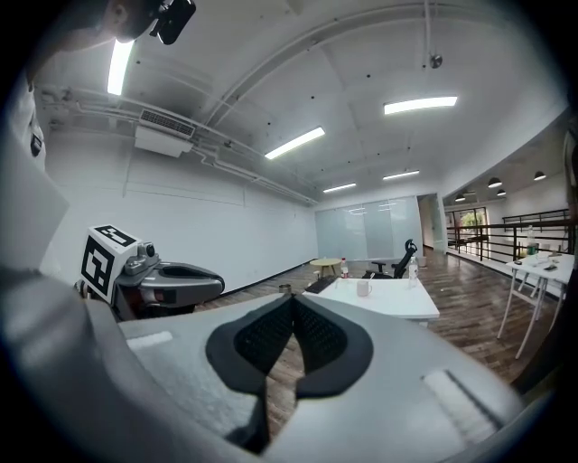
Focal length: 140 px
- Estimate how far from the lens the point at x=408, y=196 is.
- 4.111 m.
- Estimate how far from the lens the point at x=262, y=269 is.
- 3.566 m.
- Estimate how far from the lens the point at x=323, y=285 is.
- 1.119 m.
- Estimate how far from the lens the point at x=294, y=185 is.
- 4.906 m.
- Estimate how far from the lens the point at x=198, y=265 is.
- 2.282 m.
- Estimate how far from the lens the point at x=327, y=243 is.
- 5.861 m.
